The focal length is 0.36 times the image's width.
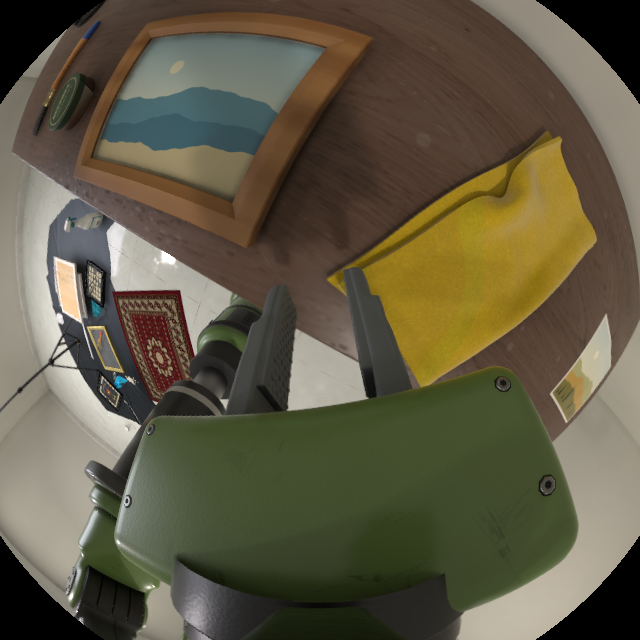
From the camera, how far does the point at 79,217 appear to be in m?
0.830

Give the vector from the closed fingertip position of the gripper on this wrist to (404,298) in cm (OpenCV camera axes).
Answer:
(6.3, 0.8, 1.8)

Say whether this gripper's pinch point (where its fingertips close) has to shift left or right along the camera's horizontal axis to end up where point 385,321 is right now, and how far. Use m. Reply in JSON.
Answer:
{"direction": "right", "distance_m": 0.025}

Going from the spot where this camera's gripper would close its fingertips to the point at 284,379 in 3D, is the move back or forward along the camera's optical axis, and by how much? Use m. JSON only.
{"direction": "back", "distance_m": 0.049}

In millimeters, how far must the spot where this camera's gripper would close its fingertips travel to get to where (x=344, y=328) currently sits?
55

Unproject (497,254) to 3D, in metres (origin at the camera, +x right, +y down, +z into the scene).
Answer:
(0.140, -0.052, 0.141)

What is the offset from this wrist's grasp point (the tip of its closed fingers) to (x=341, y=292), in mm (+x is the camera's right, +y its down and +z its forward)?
(17, 3, 28)

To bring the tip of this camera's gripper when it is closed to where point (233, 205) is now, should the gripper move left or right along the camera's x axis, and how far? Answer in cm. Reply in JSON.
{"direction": "left", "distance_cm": 5.7}

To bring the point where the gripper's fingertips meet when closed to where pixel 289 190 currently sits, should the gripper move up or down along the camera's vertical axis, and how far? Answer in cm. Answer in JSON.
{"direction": "up", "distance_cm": 6.5}

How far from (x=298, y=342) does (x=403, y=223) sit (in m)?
1.005

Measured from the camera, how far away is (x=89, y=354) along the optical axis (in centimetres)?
130.7

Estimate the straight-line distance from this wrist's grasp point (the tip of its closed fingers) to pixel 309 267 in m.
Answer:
0.026

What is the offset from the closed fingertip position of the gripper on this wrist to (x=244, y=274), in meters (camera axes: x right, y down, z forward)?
(-0.057, -0.011, 0.025)

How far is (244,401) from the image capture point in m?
0.070

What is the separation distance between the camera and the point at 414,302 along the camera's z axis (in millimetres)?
163

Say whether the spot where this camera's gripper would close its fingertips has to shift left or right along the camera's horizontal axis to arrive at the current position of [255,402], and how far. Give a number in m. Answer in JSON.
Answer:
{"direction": "left", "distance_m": 0.021}

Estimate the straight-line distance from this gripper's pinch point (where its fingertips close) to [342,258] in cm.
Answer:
3.1

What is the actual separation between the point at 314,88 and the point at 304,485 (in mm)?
189

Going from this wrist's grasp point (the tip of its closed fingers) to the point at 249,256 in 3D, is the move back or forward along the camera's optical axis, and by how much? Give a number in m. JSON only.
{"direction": "forward", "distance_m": 0.019}

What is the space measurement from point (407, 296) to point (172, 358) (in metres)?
1.458
